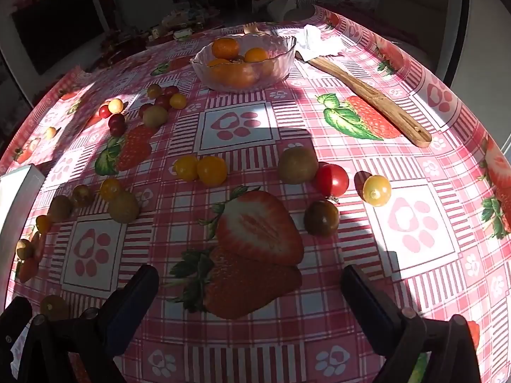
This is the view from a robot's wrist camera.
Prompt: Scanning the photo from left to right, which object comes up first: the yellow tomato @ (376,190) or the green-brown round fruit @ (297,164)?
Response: The green-brown round fruit

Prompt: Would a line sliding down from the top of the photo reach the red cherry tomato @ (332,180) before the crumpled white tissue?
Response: No

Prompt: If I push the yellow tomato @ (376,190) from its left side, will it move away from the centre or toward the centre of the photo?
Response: Away from the centre

